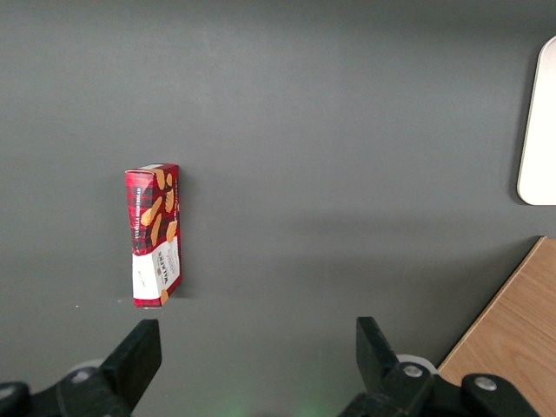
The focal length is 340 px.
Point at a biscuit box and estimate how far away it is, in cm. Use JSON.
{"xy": [151, 184], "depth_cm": 44.2}
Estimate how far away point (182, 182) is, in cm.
53.7
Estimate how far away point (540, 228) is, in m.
0.567
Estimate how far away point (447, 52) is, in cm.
49.7
